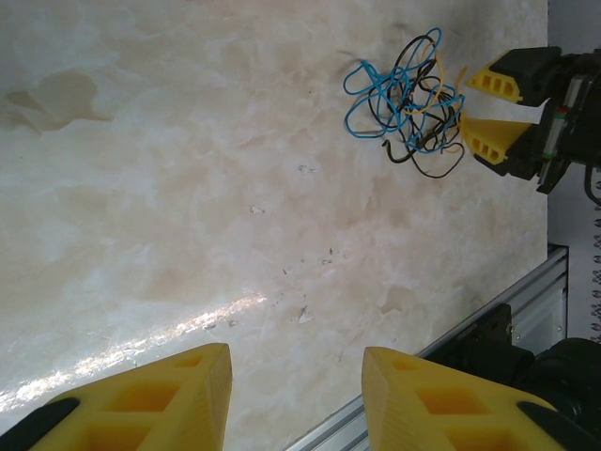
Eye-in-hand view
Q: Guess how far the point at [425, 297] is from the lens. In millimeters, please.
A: About 390mm from the camera.
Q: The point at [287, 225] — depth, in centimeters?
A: It's roughly 27.8cm from the lens.
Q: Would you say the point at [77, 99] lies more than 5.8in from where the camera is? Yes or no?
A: yes
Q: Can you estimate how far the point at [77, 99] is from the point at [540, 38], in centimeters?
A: Just about 55.7cm.
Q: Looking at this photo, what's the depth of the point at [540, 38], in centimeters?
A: The camera is 48.2cm from the point at [540, 38].
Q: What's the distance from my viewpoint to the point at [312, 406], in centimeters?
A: 31.0cm.
